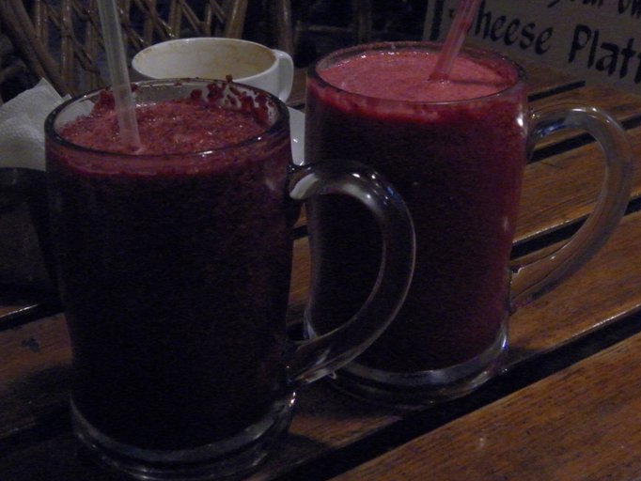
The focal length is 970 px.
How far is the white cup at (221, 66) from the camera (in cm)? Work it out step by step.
Edge pixels: (133, 57), (293, 82)
Real span ≈ 10.2 cm
Span in the image = √((293 − 133)² + (82 − 57)²) = 162 px
Depth = focal length × real span / span in the image = 970 × 10.2 / 162 = 61.1 cm
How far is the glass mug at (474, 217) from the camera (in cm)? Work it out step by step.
Edge pixels: (431, 41), (431, 402)
Real span ≈ 14.6 cm
Span in the image = 402 − 41 = 361 px
Depth = focal length × real span / span in the image = 970 × 14.6 / 361 = 39.2 cm
